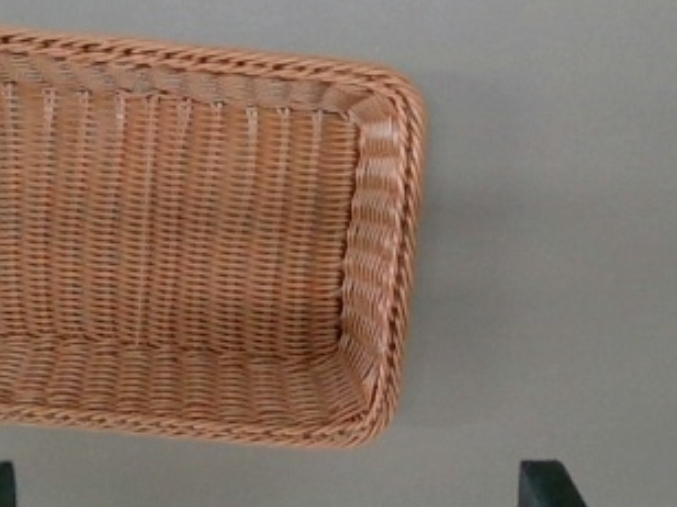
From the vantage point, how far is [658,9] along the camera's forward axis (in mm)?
544

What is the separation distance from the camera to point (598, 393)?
24.30 inches

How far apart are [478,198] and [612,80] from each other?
118mm

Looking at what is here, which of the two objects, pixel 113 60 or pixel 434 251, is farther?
pixel 434 251

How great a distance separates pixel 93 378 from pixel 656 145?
40.2 centimetres

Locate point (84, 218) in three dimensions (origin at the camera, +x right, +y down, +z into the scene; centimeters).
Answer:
(-16.8, -2.4, 56.1)

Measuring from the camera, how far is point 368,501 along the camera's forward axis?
0.632 meters

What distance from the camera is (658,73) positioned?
0.556 metres

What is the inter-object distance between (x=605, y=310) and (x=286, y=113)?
0.259 meters

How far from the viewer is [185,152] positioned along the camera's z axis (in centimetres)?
55.2

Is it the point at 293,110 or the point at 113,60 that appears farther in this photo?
the point at 293,110

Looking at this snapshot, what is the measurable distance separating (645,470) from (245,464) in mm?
288

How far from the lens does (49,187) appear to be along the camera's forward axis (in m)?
0.554

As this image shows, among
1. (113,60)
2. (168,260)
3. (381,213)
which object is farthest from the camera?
(168,260)

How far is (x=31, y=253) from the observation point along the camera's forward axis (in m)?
0.565

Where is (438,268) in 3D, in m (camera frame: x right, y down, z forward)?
(0.068, 0.009, 0.586)

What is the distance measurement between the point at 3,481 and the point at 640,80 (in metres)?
0.506

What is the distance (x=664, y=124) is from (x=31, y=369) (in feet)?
1.473

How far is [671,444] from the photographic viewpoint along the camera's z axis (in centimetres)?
63.1

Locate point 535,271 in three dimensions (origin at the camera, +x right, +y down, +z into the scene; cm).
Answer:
(13.4, 1.1, 58.9)

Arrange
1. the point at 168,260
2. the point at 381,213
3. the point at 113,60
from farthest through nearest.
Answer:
the point at 168,260, the point at 381,213, the point at 113,60

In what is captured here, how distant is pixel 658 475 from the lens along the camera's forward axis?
0.637m

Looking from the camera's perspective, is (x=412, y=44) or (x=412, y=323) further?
(x=412, y=323)
